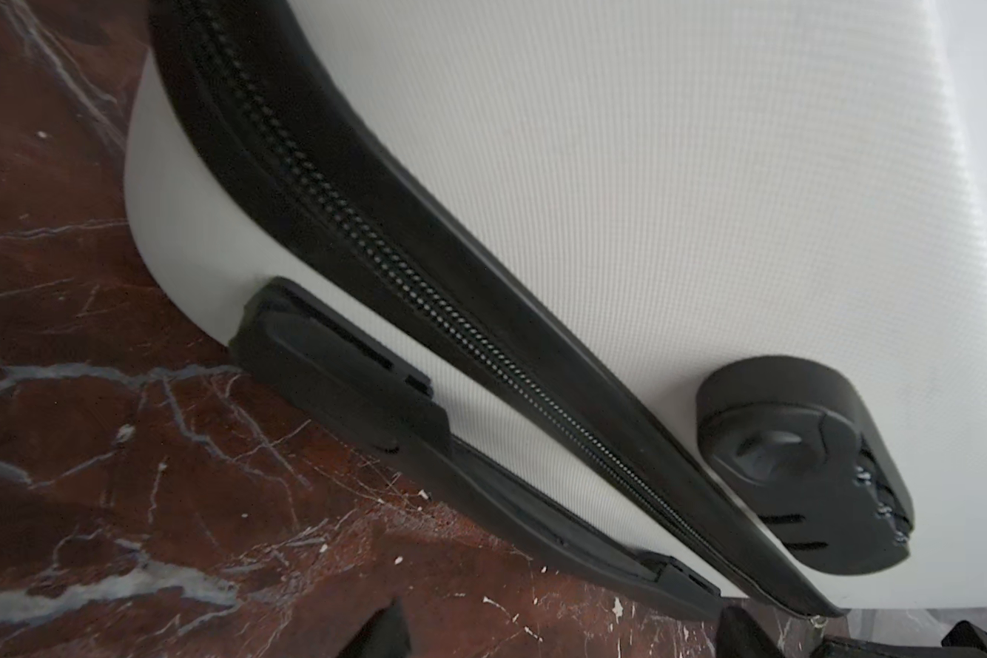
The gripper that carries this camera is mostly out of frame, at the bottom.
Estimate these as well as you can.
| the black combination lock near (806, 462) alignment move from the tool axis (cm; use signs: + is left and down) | [-4.7, -2.8] |
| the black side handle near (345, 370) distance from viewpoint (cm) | 10.5 |
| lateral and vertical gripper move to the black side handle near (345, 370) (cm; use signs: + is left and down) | [+4.4, -3.7] |
